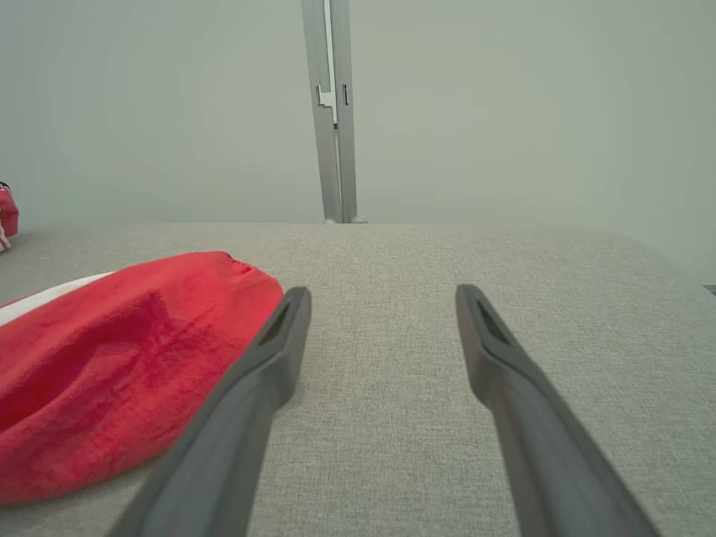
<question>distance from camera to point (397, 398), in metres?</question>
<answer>0.218 m</answer>
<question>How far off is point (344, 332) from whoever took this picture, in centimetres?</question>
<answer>26.4 cm</answer>
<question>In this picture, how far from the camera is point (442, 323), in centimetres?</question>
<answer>27.1 cm</answer>
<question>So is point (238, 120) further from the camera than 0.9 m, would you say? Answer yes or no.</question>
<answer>no</answer>
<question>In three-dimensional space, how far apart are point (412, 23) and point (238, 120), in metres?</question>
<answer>0.317 m</answer>
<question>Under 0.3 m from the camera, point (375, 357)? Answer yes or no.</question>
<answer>yes</answer>
